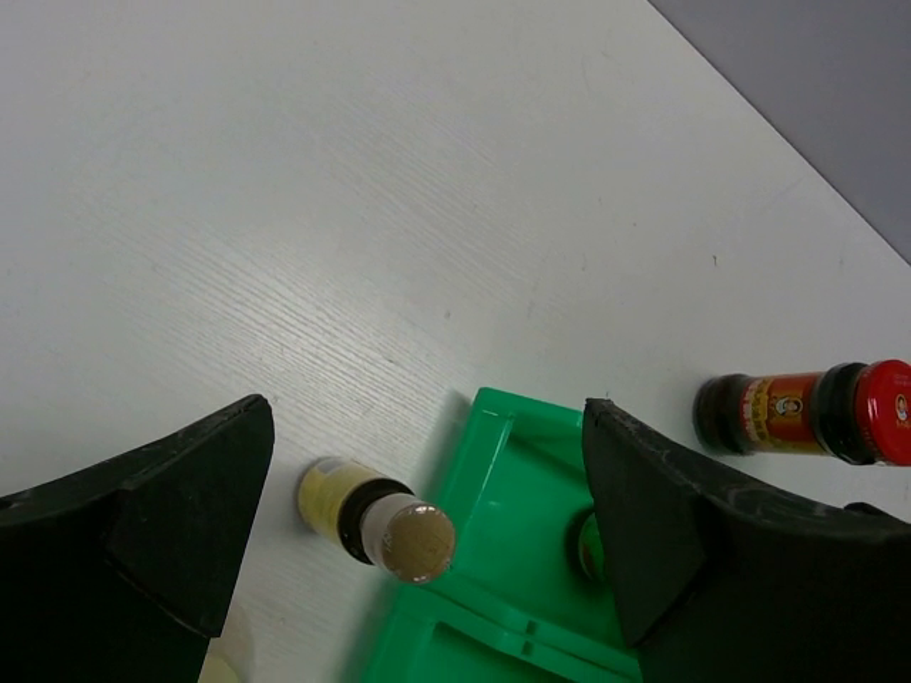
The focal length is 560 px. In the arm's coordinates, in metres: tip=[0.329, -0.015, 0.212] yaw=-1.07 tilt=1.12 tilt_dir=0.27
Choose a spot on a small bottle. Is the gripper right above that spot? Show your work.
Small bottle: pixel (365, 511)
Spot straight below the gripper: (292, 431)
Gap right in the picture ≈ 0.008 m
Gap up in the picture ≈ -0.034 m
Picture right, in the arm's axes = (cos(yaw), sin(yaw)) = (cos(-1.07), sin(-1.07)) = (0.480, -0.877)
Picture up, in the arm's axes = (-sin(yaw), cos(yaw)) = (0.877, 0.480)
Move = gap right × picture right + gap up × picture up = 0.008 × (0.480, -0.877) + (-0.034) × (0.877, 0.480) = (-0.026, -0.023) m
Goal = tip + move = (0.329, -0.015) + (-0.026, -0.023) = (0.303, -0.038) m
Length of the move = √((-0.026)² + (-0.023)²) = 0.035 m
Lined up (within 0.02 m)? 0.035 ≥ 0.02, so no
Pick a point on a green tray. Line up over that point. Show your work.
Green tray: pixel (514, 491)
Spot straight below the gripper: (292, 431)
Gap right in the picture ≈ 0.148 m
Gap up in the picture ≈ -0.036 m
Picture right, in the arm's axes = (cos(yaw), sin(yaw)) = (cos(-1.07), sin(-1.07)) = (0.480, -0.877)
Picture up, in the arm's axes = (-sin(yaw), cos(yaw)) = (0.877, 0.480)
Move = gap right × picture right + gap up × picture up = 0.148 × (0.480, -0.877) + (-0.036) × (0.877, 0.480) = (0.039, -0.147) m
Goal = tip + move = (0.329, -0.015) + (0.039, -0.147) = (0.368, -0.162) m
Length of the move = √(0.039² + (-0.147)²) = 0.152 m
Lined up already (within 0.02 m)? 0.152 ≥ 0.02, so no
